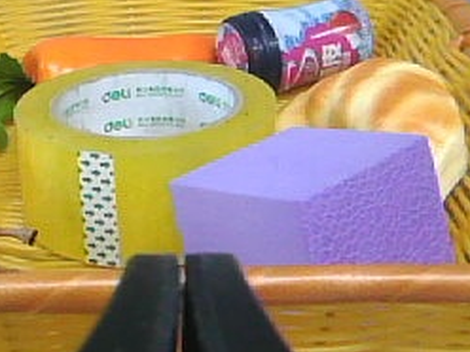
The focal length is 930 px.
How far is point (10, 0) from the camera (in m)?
0.57
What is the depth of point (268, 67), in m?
0.50
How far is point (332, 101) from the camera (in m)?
0.40
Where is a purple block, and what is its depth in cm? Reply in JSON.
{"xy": [304, 197], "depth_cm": 25.0}
